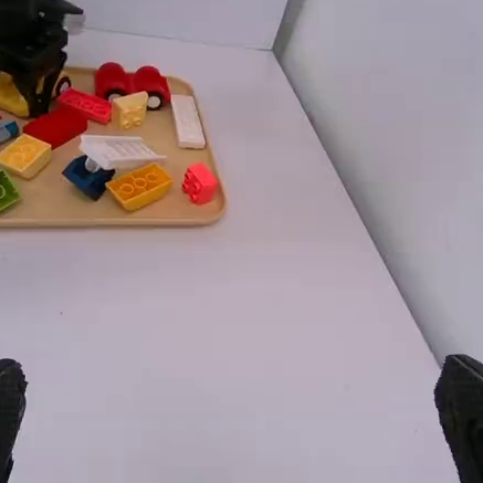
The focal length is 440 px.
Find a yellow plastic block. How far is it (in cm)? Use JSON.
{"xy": [145, 185], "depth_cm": 44.8}
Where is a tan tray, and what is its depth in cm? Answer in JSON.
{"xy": [51, 203], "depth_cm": 42.8}
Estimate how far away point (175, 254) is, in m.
0.432
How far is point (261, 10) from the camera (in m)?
0.714
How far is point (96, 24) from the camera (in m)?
0.666
